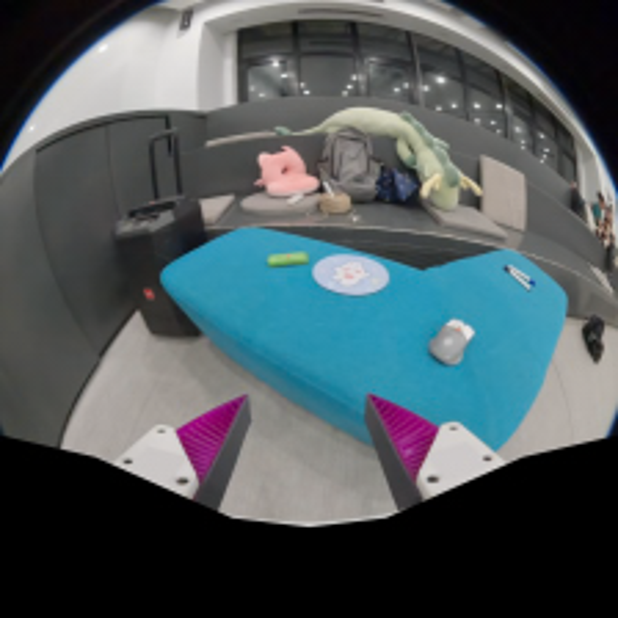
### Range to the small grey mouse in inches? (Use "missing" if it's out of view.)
15.1 inches

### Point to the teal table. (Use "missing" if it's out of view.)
(263,326)

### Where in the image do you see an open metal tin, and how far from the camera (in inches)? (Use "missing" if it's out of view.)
missing

